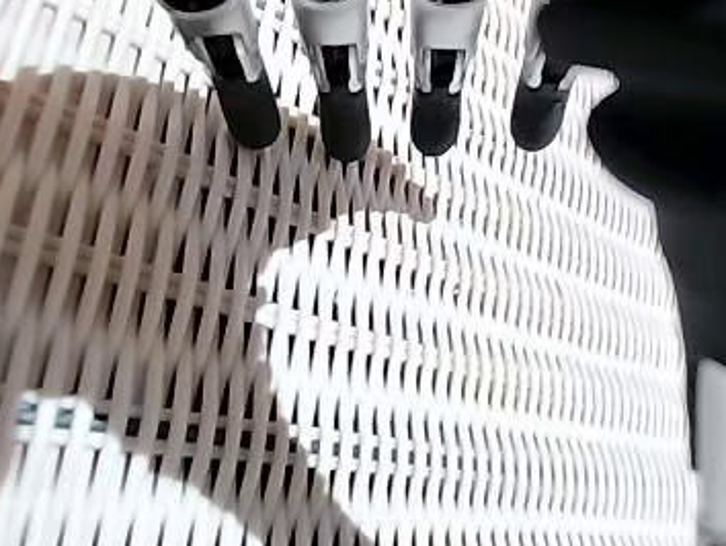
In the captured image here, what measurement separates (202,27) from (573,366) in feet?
0.468

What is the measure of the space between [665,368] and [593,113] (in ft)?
0.620

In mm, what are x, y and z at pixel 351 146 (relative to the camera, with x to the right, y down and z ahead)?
(-3, -29, 151)

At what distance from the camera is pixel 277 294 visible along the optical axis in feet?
0.453

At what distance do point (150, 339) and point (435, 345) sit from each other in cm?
7.4

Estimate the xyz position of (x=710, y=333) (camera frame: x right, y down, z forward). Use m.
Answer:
(0.034, 0.006, 0.063)

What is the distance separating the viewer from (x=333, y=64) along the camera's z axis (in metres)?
0.128

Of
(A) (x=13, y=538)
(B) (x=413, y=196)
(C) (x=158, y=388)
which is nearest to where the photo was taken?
(A) (x=13, y=538)

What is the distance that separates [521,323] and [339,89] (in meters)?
0.089

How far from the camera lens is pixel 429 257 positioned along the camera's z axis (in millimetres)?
170

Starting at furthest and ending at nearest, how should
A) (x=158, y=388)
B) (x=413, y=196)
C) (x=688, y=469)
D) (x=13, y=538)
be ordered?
(x=688, y=469), (x=413, y=196), (x=158, y=388), (x=13, y=538)

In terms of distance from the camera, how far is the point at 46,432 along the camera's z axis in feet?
0.330

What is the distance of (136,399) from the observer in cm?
11.1

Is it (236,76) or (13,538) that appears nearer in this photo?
(13,538)

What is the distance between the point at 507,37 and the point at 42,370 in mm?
184

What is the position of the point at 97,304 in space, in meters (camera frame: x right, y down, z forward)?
(-0.047, 0.006, 0.112)

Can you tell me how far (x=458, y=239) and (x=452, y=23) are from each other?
7.0cm

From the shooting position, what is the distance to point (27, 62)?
0.118 m

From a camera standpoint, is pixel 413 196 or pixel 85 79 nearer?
pixel 85 79

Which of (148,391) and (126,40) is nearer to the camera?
(148,391)

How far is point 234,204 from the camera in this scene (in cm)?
13.7

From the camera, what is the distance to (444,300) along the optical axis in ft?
0.554

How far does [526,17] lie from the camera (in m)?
0.237
